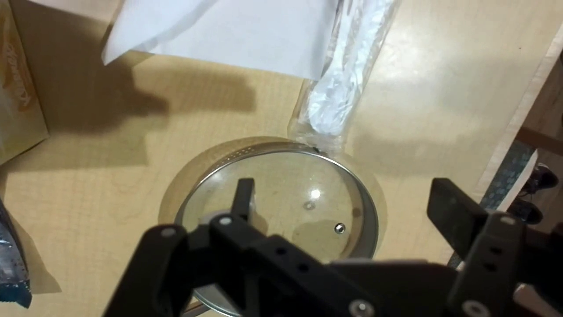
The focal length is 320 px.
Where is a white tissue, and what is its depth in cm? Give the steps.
Location: (268, 35)
Edges: (114, 23), (329, 40)
Span in the image = √((329 − 114)² + (40 − 23)²) = 216 px
True span ≈ 17.3 cm
Depth = focal length × true span / span in the image = 320 × 17.3 / 216 = 25.6 cm
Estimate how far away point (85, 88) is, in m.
0.271
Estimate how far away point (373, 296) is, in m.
0.073
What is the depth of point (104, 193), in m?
0.310
